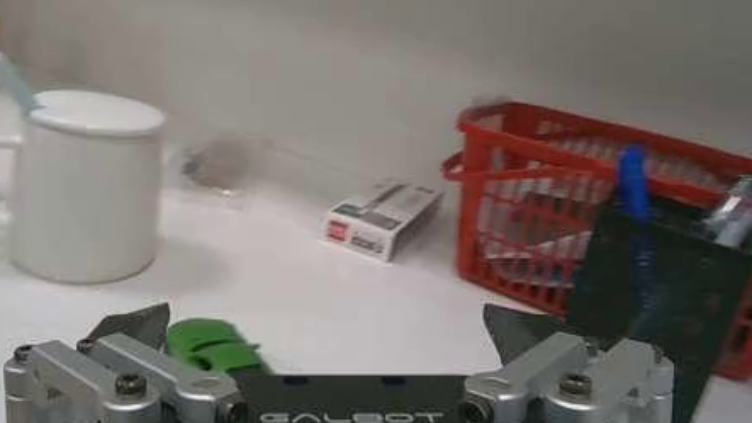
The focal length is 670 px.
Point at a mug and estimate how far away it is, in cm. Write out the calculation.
Position in the image: (80, 186)
Edge pixels: (51, 279), (64, 91)
Size in the image = √((64 - 51)² + (279 - 91)²) = 188 px
Real size ≈ 11.2 cm
Depth = focal length · real size / size in the image = 670 · 11.2 / 188 = 39.9 cm
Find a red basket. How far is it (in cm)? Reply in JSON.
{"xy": [559, 230], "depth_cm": 43.4}
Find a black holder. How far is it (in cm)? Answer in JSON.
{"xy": [659, 287], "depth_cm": 32.2}
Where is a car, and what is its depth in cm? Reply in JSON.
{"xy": [211, 347], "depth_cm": 31.3}
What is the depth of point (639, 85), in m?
0.552
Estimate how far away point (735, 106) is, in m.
0.519
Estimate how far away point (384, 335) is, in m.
0.392
